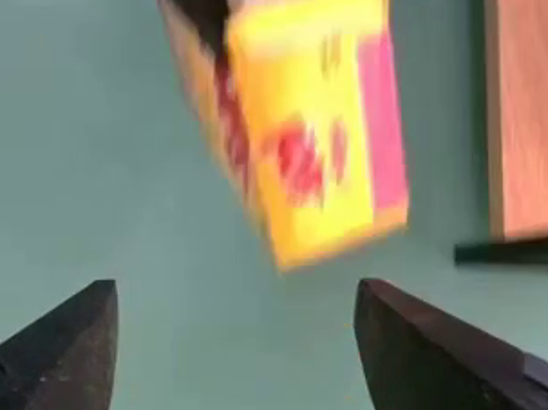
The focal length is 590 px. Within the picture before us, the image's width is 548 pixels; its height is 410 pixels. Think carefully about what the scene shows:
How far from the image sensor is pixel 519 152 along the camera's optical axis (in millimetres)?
282

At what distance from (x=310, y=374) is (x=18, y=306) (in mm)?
150

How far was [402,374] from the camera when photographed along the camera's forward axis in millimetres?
90

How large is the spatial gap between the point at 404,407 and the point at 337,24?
0.094 m

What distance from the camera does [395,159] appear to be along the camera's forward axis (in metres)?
0.161

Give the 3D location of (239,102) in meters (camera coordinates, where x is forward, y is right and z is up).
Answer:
(0.150, -0.009, 0.026)

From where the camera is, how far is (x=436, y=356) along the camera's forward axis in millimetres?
81

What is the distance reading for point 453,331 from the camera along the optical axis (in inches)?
3.35

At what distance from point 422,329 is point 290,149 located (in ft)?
0.240

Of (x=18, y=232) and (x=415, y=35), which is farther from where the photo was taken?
(x=415, y=35)

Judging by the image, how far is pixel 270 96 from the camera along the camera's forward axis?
14.6 cm

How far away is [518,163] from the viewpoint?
11.08 inches

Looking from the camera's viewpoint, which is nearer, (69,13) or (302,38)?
(302,38)

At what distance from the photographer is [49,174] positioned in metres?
0.292

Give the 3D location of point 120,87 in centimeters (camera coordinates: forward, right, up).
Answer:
(30.5, -8.1, 6.2)

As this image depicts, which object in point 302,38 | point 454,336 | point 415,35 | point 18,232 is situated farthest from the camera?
point 415,35

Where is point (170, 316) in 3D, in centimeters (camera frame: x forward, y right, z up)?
(29.0, -5.2, -5.6)

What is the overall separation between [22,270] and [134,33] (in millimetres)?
138

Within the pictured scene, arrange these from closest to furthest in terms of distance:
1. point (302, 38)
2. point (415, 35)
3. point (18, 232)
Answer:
point (302, 38) < point (18, 232) < point (415, 35)

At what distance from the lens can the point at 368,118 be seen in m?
0.155

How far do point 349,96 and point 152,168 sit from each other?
0.558 feet

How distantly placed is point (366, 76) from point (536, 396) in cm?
10.0

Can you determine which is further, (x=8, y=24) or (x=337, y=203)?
(x=8, y=24)
